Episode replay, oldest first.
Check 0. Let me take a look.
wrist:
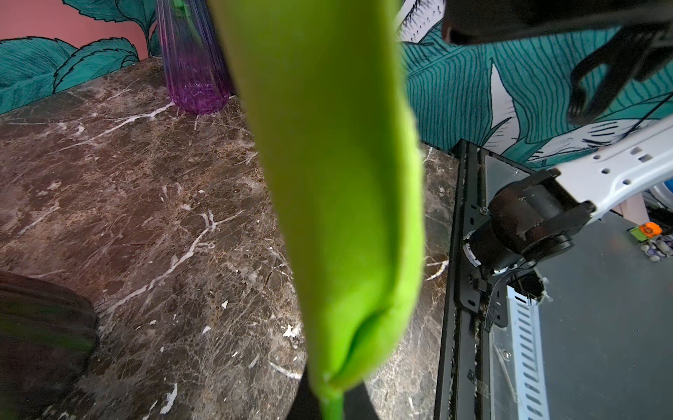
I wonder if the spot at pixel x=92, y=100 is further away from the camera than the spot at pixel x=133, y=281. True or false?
True
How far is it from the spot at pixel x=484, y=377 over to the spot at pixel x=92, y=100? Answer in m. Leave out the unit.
0.718
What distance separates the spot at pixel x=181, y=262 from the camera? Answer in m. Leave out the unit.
0.291
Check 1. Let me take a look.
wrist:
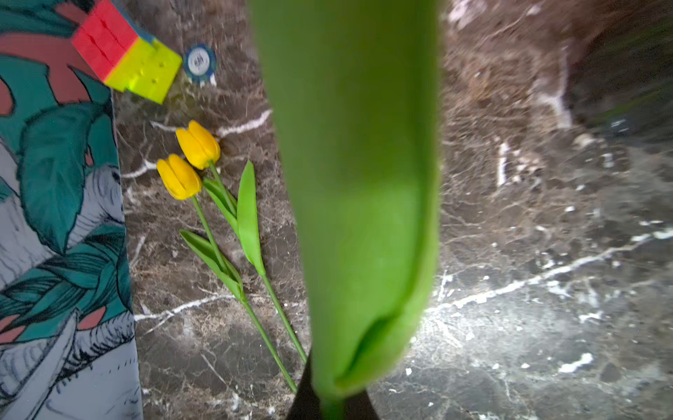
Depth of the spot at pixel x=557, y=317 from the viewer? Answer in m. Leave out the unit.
0.221
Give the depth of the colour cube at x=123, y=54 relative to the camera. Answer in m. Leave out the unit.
0.219
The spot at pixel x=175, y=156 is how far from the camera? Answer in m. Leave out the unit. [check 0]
0.381
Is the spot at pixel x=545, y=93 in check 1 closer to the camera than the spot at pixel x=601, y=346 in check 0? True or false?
True
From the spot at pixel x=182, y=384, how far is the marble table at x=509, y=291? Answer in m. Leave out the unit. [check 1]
0.372
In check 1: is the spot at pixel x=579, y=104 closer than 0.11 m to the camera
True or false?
False
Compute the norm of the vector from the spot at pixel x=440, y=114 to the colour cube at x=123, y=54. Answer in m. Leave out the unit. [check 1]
0.305
